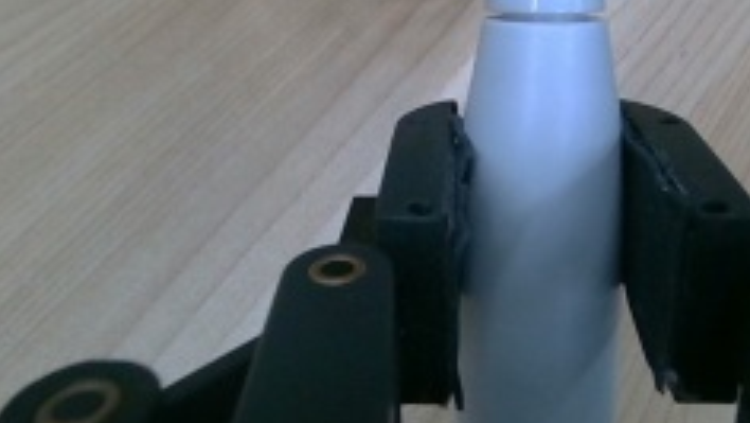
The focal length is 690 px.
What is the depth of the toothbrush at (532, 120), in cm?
9.5
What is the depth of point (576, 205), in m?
0.09
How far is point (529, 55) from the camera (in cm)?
9.1
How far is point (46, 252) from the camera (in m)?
0.18
